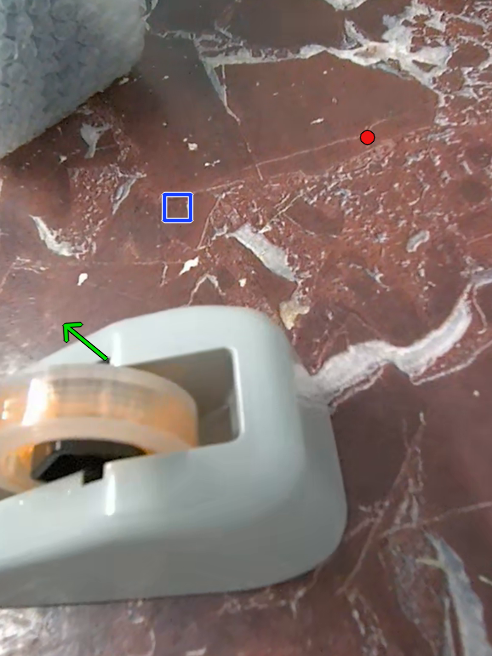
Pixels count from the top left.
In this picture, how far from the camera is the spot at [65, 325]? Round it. I'd say 21 cm.
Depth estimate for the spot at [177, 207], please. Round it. I'd say 23 cm.
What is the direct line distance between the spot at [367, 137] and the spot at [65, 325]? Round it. ~13 cm
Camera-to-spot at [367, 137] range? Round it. It's about 23 cm away.
